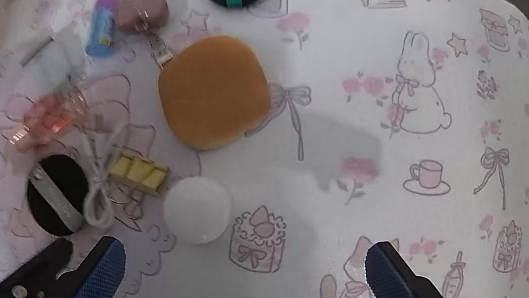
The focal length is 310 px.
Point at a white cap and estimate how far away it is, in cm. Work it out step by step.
Pixel: (198, 210)
Edges: (195, 176), (199, 244)
Size in pixels = sqrt((199 - 195)**2 + (244 - 176)**2) = 68 px
Real size ~ 3.6 cm
Distance from the camera = focal length * real size / size in pixels = 310 * 3.6 / 68 = 16.4 cm
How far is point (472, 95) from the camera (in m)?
0.153
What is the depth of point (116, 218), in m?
0.173
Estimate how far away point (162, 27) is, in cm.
17.7
